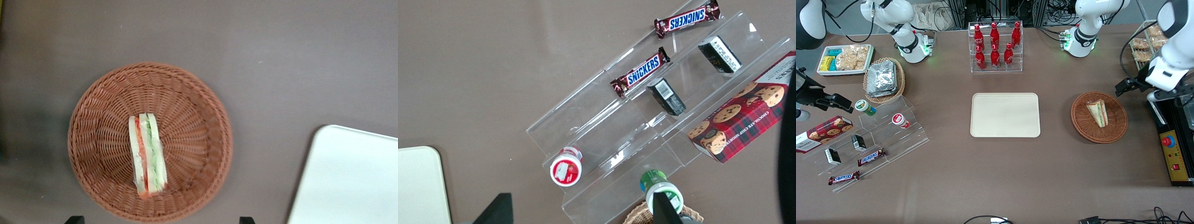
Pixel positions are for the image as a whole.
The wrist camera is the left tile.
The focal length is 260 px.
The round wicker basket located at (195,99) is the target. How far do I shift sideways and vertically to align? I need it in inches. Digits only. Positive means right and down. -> (1.4, -2.6)
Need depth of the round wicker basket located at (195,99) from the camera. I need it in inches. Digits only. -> 18.7
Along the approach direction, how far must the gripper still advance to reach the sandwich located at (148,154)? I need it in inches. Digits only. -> 11.0
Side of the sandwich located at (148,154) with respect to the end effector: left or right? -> left
